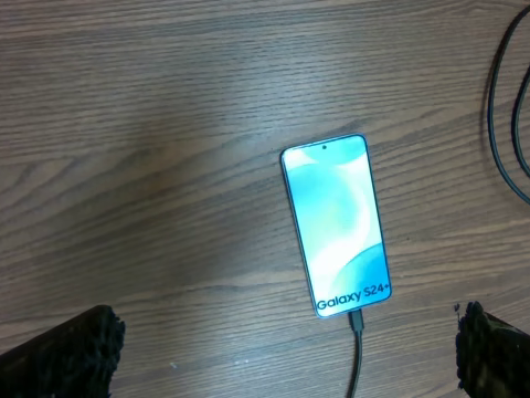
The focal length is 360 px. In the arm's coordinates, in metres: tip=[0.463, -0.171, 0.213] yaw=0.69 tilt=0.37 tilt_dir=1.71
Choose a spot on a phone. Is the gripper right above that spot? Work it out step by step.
Phone: at (326, 165)
Spot straight below the gripper: (241, 204)
Error right in the image ~ 0.071 m
Error up in the image ~ 0.034 m
Image right, in the arm's axes = (cos(yaw), sin(yaw)) = (cos(0.69), sin(0.69)) = (0.771, 0.637)
Image up, in the arm's axes = (-sin(yaw), cos(yaw)) = (-0.637, 0.771)
Move = error right * image right + error up * image up = 0.071 * (0.771, 0.637) + 0.034 * (-0.637, 0.771) = (0.033, 0.071) m
Target = tip + move = (0.463, -0.171) + (0.033, 0.071) = (0.496, -0.100) m
Distance to move = sqrt(0.033**2 + 0.071**2) = 0.078 m
Lined up (within 0.02 m)? 0.078 >= 0.02, so no
